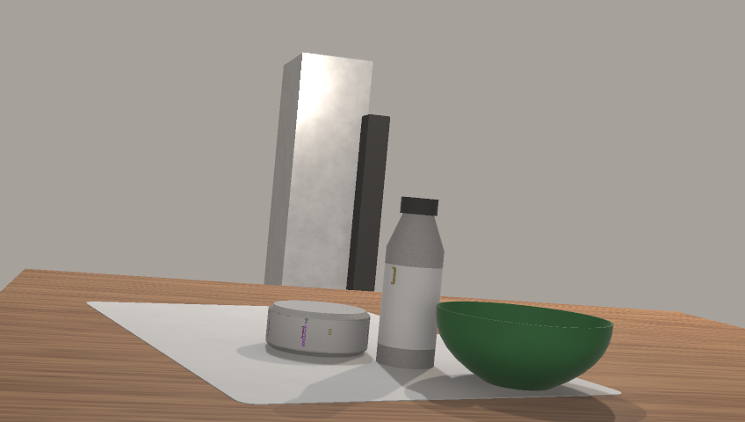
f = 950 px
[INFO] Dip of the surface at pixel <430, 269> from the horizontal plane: 89°
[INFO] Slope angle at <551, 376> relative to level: 40°
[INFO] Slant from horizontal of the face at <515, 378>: 36°
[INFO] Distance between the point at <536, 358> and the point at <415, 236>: 14 centimeters
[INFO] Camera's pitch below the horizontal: 1°
